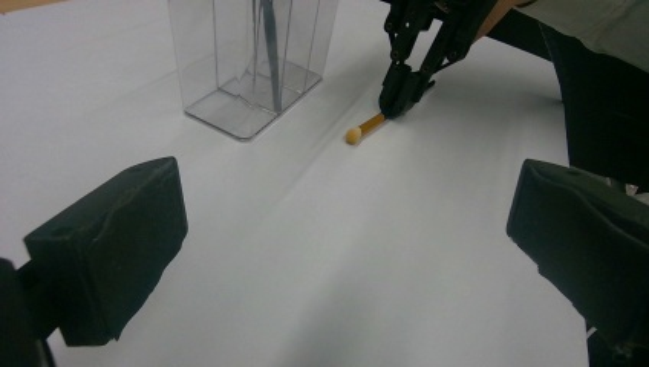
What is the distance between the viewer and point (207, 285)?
16.0cm

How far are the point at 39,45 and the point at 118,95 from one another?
102mm

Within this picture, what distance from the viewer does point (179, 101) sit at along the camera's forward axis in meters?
0.26

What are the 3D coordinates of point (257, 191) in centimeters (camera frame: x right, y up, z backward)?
(-4.2, -0.5, -20.7)

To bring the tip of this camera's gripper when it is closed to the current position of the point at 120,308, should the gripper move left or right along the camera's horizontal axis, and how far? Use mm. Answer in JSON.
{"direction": "left", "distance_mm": 49}

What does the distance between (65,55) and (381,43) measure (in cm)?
32.7

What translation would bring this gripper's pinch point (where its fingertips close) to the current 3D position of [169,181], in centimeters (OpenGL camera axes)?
(-4.7, 0.3, 3.2)

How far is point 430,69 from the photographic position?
0.875 feet

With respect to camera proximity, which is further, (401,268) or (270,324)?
(401,268)

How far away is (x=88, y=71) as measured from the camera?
0.26m

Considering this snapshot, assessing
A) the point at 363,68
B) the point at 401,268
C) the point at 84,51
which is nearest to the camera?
the point at 401,268

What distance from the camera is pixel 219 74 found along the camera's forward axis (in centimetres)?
21.0

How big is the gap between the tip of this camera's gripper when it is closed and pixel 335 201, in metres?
0.10

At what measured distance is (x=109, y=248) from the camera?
60 millimetres

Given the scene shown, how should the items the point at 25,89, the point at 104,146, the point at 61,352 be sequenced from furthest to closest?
the point at 25,89
the point at 104,146
the point at 61,352

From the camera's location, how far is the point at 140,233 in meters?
0.07

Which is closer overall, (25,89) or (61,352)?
(61,352)

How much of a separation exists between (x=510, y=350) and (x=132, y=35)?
38.7cm

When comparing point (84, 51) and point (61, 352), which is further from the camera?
point (84, 51)

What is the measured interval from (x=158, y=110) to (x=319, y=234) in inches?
6.13

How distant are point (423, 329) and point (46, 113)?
27.1 cm

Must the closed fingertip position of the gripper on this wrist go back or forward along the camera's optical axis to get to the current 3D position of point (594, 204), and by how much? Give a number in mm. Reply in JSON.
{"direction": "back", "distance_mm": 46}

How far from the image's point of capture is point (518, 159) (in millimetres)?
284

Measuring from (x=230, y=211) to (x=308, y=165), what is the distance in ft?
0.21

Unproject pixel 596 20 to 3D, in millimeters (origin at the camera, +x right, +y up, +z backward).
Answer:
(242, 146, -294)

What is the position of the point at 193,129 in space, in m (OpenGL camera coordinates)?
(-0.094, 0.039, -0.238)

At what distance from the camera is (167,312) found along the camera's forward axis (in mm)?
148
